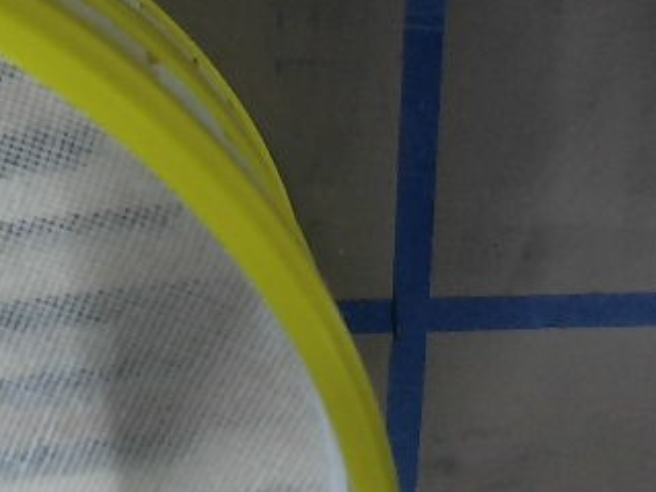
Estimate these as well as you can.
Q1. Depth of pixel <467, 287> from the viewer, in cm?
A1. About 26.1 cm.

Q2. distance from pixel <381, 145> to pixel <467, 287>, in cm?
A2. That's roughly 4.7 cm.

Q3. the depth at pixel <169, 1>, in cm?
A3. 22.4 cm from the camera.

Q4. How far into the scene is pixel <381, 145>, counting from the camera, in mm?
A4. The depth is 245 mm.

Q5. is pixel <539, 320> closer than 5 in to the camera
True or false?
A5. False

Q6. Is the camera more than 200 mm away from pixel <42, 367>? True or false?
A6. False

